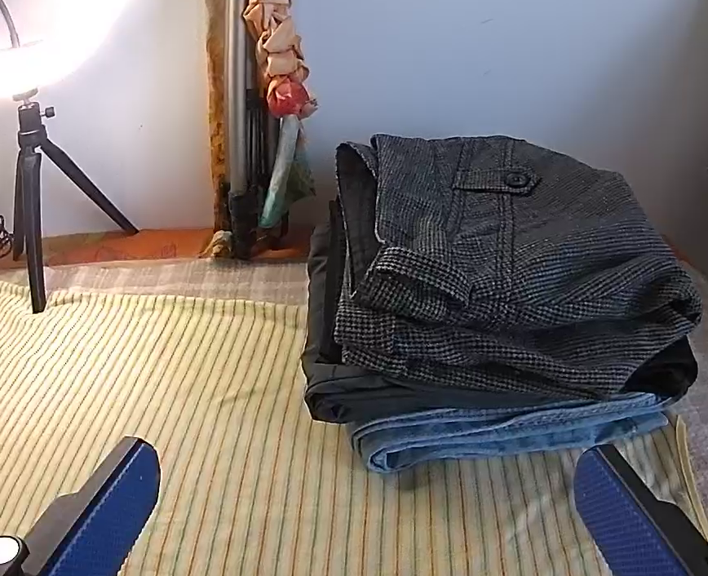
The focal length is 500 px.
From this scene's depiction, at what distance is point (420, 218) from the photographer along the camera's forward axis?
0.33m

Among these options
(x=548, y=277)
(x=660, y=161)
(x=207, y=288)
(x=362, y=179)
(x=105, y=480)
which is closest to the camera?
(x=105, y=480)

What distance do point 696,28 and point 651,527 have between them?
2.001ft

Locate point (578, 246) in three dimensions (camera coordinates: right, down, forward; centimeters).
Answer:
(13.2, -2.5, 27.7)

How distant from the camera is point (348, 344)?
10.27 inches

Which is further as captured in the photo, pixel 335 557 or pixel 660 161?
pixel 660 161

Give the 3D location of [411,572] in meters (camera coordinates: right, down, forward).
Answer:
(0.029, 0.146, 0.230)

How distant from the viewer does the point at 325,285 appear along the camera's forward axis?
35.4cm

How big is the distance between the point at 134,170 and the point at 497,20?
419mm

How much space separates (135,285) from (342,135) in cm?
25.7

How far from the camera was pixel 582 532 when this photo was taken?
9.50 inches

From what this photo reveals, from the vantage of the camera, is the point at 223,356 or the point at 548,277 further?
the point at 223,356

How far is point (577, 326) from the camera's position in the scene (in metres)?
0.27

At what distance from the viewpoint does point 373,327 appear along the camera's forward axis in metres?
0.26

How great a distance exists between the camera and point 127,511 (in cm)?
8.3

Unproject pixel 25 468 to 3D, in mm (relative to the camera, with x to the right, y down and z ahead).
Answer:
(-221, 119, 271)

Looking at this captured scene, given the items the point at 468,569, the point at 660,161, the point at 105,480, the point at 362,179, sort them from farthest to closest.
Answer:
the point at 660,161 > the point at 362,179 > the point at 468,569 > the point at 105,480

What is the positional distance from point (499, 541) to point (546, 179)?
0.26 metres

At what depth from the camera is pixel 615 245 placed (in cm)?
27.8

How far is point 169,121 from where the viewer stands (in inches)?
19.28

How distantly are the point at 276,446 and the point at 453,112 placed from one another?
37.7cm

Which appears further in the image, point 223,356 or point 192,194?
point 192,194

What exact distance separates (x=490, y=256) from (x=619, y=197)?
0.11m
